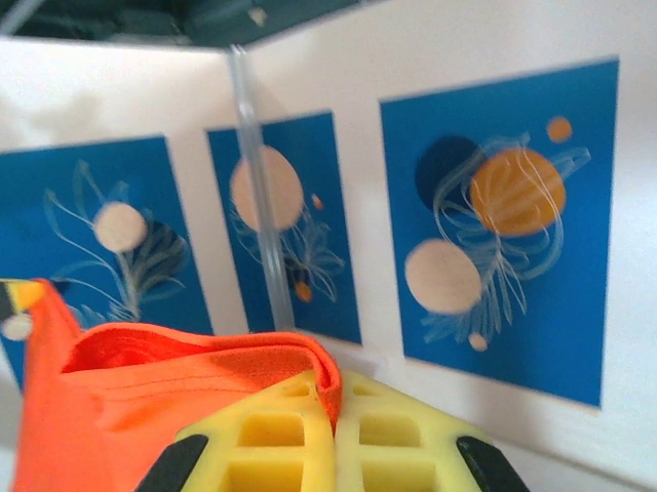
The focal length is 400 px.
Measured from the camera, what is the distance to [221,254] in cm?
105.4

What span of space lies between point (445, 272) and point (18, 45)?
0.910m

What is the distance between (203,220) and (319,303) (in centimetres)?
39.2

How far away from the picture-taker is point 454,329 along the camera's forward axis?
89.7 cm

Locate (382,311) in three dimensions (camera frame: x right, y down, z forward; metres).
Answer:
(0.140, 0.163, 1.012)

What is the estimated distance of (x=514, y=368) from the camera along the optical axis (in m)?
0.833

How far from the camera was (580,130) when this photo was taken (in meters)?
0.641

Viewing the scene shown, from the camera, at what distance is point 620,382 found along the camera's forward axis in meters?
0.714

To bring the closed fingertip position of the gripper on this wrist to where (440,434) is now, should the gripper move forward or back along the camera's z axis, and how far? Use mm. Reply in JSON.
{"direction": "back", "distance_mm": 29}

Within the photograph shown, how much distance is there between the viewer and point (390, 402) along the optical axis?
77 mm

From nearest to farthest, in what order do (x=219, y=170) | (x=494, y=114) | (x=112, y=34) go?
(x=494, y=114)
(x=219, y=170)
(x=112, y=34)

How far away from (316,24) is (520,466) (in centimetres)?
103.3

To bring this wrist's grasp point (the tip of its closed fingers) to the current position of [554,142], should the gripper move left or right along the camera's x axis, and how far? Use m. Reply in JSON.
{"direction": "right", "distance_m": 0.380}

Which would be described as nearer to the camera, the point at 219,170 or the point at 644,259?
the point at 644,259

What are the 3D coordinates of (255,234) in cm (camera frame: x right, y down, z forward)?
(-20.1, -3.3, 113.7)

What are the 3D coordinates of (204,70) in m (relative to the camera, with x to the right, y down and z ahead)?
(-0.294, -0.426, 0.969)

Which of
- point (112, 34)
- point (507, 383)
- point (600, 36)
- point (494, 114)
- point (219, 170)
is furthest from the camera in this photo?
point (112, 34)

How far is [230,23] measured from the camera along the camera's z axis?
15.071ft

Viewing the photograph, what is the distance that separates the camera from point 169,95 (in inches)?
35.85

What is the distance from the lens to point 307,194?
41.30 inches

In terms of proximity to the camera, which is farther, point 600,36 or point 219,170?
point 219,170

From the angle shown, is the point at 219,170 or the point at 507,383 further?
the point at 219,170

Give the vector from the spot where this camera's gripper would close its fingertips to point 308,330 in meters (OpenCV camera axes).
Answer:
(-0.056, 0.220, 1.118)

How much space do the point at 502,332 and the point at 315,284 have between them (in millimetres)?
504

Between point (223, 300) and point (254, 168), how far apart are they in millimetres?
366

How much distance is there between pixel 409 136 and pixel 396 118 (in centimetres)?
4.7

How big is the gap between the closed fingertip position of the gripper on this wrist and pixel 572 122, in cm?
71.7
